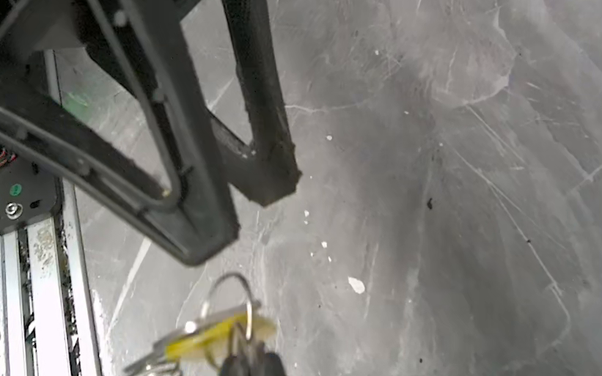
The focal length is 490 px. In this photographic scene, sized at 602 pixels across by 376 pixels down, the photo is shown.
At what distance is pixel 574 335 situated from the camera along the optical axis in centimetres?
37.5

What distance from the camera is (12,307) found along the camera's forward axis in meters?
0.373

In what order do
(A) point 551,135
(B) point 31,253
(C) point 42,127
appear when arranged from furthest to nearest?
(A) point 551,135
(B) point 31,253
(C) point 42,127

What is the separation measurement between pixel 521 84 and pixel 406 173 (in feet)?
0.460

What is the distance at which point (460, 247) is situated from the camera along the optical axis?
1.308ft

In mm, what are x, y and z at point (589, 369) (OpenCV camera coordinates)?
(183, 105, 366)

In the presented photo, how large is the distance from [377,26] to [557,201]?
0.215 m

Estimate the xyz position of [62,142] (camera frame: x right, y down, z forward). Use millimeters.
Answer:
(-51, -9, 102)

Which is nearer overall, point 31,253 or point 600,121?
point 31,253

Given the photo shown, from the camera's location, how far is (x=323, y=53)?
479 mm

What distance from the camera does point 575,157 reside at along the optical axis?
431mm

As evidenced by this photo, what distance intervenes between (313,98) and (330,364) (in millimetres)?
209

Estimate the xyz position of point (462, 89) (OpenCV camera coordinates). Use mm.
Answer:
(145, -87, 460)

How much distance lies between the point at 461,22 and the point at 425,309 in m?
0.272

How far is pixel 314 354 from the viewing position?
366mm

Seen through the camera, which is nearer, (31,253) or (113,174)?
(113,174)

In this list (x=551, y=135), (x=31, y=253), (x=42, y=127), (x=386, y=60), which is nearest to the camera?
(x=42, y=127)

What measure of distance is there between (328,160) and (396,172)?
5.5cm

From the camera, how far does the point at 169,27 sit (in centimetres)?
8.9

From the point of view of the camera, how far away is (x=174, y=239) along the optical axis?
4.04 inches

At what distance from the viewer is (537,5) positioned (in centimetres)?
50.5
